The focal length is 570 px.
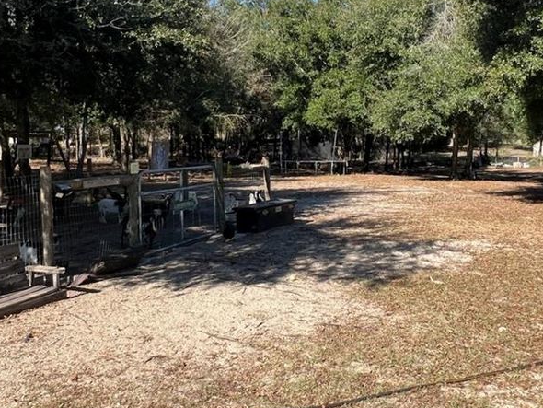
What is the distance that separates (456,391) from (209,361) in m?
1.81

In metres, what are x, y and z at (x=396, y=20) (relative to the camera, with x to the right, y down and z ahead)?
(5.04, -7.40, 22.50)

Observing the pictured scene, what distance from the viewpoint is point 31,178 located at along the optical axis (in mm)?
7821

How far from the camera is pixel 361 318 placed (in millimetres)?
5486

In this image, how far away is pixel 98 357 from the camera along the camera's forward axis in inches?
181

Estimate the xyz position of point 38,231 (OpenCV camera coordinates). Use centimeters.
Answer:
(-351, 40, 876)

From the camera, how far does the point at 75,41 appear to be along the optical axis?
358 inches

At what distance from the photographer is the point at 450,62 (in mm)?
15759

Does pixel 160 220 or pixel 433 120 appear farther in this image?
pixel 433 120

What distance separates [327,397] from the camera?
3.81 meters

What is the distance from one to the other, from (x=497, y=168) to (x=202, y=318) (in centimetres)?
3330

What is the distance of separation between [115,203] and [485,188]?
14371mm

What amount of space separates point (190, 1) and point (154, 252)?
15.5ft

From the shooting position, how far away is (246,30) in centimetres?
2825

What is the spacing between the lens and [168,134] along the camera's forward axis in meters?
30.3

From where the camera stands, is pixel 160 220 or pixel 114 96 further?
pixel 114 96

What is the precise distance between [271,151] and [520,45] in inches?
907

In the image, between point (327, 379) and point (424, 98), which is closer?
point (327, 379)

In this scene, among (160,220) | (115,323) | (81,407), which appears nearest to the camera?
(81,407)

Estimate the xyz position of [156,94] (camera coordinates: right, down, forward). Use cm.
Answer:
(-245, -235, 1214)

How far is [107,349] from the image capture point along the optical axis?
476 centimetres

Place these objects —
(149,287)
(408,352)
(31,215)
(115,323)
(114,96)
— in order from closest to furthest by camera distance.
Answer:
(408,352), (115,323), (149,287), (31,215), (114,96)

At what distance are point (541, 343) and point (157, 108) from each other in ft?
50.6
